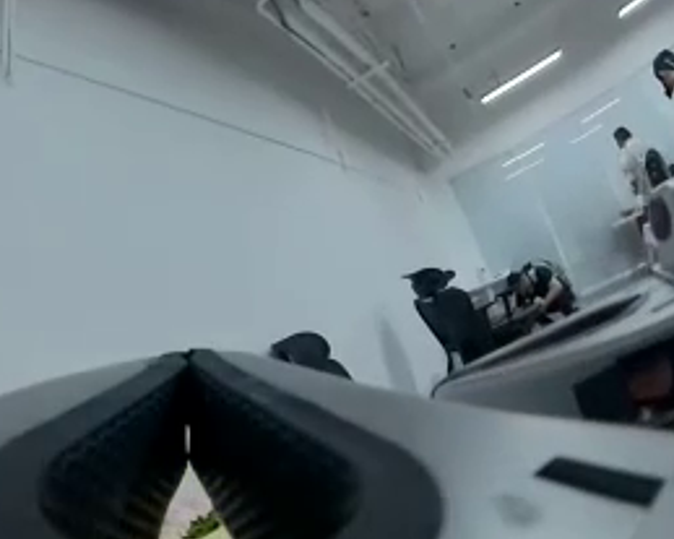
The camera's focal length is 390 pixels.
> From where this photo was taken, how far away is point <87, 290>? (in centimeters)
approx. 91.9 cm
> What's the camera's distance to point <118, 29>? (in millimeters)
approx. 1325 mm
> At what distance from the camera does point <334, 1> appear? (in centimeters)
approx. 314.2 cm
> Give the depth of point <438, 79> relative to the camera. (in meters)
approx. 5.562 m
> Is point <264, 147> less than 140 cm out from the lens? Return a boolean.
false
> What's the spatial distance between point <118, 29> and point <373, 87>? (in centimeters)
approx. 249.7 cm
